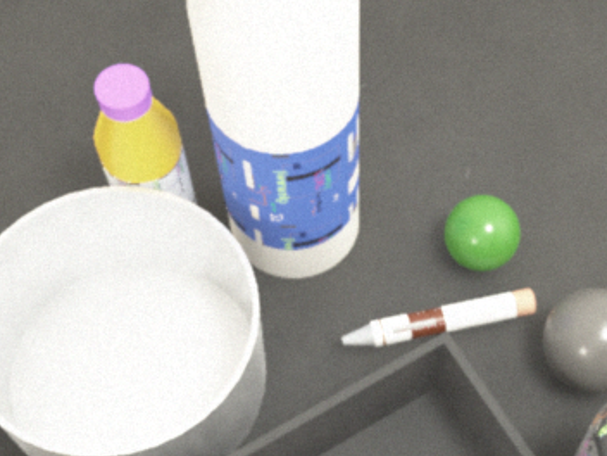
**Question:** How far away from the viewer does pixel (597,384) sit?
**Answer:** 28.3 inches

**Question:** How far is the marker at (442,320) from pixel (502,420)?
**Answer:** 4.4 inches

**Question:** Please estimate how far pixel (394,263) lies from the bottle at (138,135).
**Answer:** 7.9 inches

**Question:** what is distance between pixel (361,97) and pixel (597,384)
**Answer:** 11.2 inches

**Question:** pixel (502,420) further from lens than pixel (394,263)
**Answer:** no

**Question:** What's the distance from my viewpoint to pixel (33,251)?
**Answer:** 29.6 inches

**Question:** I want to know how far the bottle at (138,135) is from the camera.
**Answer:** 27.9 inches

